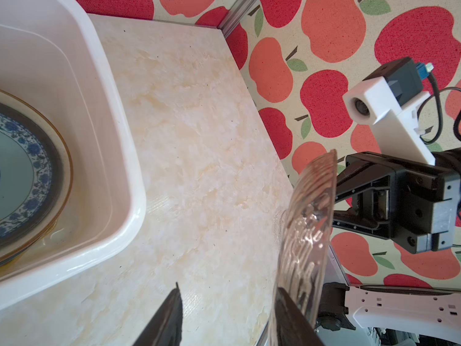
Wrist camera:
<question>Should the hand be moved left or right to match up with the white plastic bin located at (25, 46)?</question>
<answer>The answer is left.</answer>
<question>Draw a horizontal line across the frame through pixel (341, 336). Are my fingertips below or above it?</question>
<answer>In the frame, the fingertips are above pixel (341, 336).</answer>
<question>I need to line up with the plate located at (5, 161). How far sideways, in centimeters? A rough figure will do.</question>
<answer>24 cm to the left, more or less.</answer>
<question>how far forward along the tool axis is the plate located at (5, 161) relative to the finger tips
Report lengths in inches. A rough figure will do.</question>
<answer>Something like 6 in.</answer>
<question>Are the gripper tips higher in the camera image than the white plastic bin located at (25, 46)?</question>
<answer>No.</answer>
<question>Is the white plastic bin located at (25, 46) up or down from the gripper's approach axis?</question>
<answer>Shift up.</answer>
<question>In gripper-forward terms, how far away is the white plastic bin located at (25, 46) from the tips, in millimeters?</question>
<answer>Roughly 181 mm.</answer>
